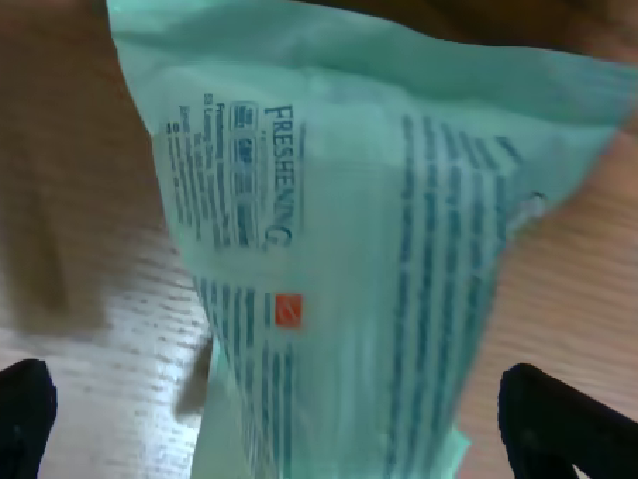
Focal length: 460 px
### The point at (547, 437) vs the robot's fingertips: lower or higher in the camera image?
lower

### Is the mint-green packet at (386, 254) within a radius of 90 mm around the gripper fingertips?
yes

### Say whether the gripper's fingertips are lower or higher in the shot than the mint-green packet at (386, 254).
lower

